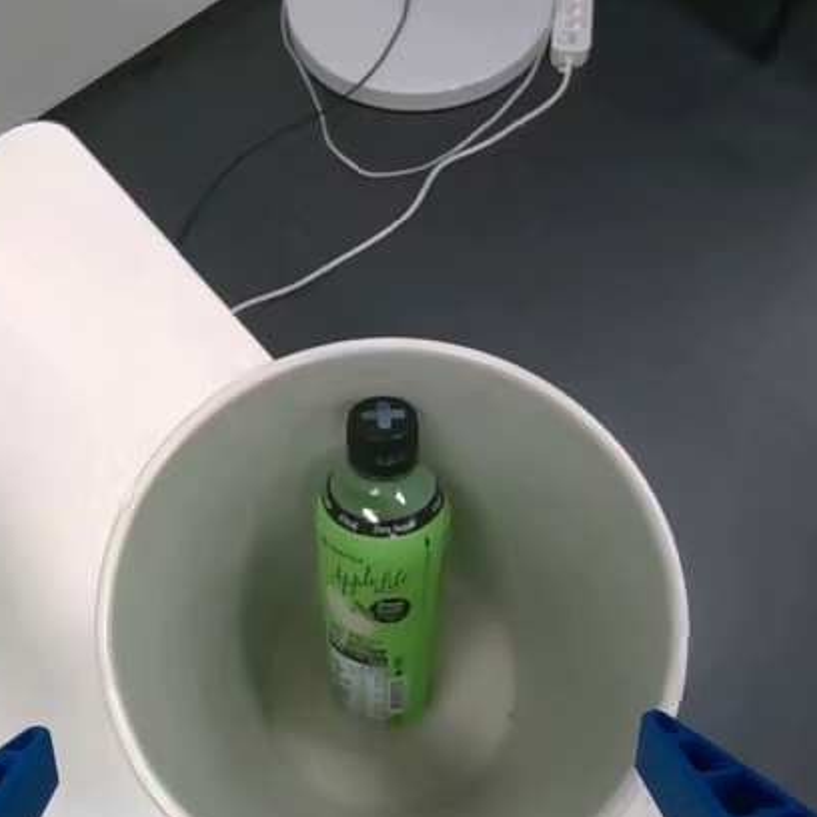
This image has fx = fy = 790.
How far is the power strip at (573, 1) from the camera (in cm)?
164.2
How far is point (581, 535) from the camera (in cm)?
33.8
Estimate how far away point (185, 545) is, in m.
0.332
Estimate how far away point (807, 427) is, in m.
1.290
